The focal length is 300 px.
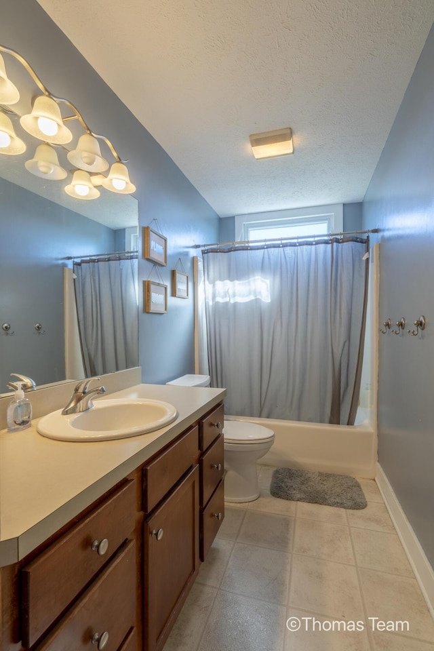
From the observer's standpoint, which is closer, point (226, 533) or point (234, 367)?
point (226, 533)

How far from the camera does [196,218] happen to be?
268 cm

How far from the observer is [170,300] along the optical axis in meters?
2.17

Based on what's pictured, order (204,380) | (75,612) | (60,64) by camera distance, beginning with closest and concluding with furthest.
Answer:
(75,612), (60,64), (204,380)

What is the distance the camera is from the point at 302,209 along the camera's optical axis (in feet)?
10.2

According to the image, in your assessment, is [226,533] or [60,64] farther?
[226,533]

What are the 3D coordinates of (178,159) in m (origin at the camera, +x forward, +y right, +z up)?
(2.18, -0.29, 1.22)

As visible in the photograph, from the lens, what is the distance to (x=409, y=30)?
1.25 meters

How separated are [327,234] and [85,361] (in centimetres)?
201

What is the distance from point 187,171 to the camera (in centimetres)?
236

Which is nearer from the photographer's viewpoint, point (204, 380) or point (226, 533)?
point (226, 533)

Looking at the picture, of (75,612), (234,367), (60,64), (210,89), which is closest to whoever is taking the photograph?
(75,612)

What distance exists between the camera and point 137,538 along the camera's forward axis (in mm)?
800

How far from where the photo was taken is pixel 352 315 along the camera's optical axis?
2.38 meters

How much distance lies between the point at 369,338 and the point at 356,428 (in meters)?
0.70

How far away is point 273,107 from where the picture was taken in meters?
1.68

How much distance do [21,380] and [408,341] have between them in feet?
5.69

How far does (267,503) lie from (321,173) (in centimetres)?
247

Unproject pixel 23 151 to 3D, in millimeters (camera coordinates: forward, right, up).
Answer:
(1037, -677, 608)

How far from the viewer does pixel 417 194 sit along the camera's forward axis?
4.63 ft

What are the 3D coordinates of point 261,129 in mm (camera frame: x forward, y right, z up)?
(1877, 281, 1238)

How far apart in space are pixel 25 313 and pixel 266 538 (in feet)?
5.29

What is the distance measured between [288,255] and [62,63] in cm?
186
